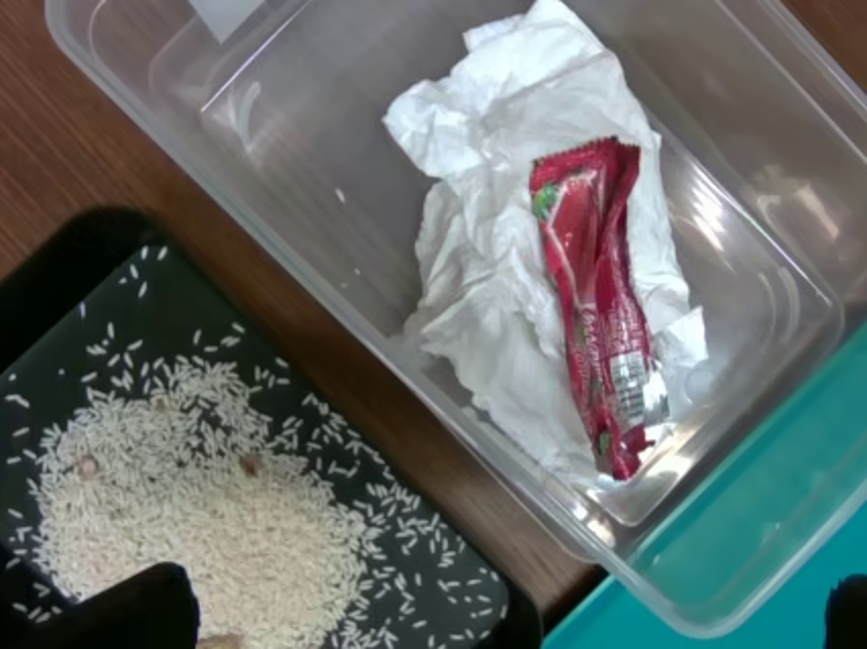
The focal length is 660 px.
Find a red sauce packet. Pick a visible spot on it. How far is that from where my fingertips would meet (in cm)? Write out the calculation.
Where the fingertips would meet: pixel (509, 602), depth ≈ 9.5 cm
Red sauce packet: pixel (583, 180), depth ≈ 27.3 cm
Forward = object depth − fingertip depth = 27.3 − 9.5 = 17.8 cm
Right of the fingertips ≈ 2.9 cm
Down from the fingertips ≈ -11.2 cm
Distance = √(forward² + right² + down²) = √(17.8² + 2.9² + (-11.2)²) = 21.2 cm
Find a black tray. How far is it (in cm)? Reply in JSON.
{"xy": [108, 277], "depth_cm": 30.2}
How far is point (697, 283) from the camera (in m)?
0.333
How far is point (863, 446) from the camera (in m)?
0.255
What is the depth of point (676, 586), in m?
0.328
